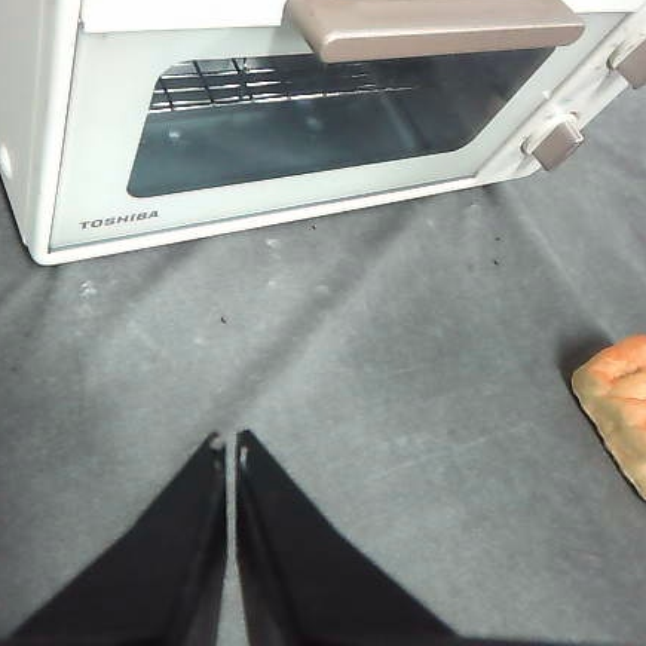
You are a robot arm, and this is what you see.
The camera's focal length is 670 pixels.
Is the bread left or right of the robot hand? right
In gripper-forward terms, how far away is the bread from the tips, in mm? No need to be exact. around 242 millimetres
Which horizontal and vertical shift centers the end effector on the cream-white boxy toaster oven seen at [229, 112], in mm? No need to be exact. left by 2 millimetres and up by 29 millimetres
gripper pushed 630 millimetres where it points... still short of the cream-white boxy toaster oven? no
